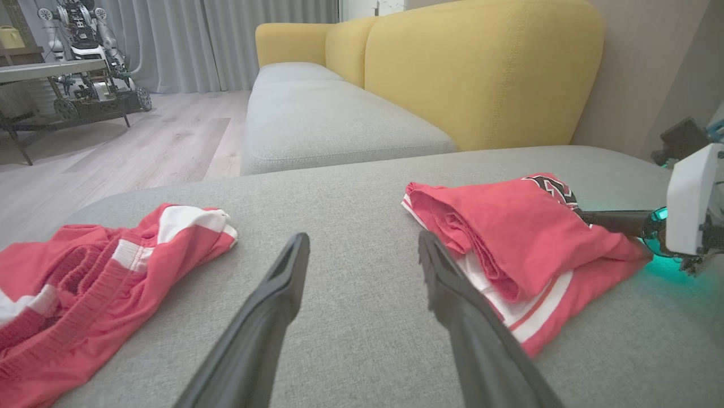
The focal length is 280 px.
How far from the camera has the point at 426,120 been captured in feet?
3.172

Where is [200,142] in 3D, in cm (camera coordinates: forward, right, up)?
(174.3, -103.2, 47.0)

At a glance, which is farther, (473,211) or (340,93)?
(340,93)

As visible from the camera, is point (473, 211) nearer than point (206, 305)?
No

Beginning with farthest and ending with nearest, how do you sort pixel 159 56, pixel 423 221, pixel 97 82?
pixel 159 56, pixel 97 82, pixel 423 221

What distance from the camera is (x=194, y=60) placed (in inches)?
124.61

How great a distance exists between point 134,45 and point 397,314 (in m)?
4.233

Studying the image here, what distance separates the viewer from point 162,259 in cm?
20.7

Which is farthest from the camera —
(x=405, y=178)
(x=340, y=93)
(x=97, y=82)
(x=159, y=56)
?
(x=159, y=56)

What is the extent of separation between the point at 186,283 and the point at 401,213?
230 mm

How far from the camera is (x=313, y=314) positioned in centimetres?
21.8

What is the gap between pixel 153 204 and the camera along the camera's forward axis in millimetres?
370

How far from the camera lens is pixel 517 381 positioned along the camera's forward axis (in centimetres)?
5.3

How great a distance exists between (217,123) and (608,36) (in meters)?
2.294

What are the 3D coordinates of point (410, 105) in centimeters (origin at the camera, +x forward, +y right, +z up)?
(106.8, 18.9, 43.0)

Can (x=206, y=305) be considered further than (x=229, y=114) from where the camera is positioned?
No

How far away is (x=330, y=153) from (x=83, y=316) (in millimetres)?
528

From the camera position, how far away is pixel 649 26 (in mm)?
581

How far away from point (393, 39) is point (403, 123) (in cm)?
62.1

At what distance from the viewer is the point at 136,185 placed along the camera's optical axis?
1.236 m

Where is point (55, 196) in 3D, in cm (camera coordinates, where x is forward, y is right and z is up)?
(114.4, -135.0, 8.6)

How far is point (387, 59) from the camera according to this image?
4.107ft

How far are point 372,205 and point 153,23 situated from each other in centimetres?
401.5
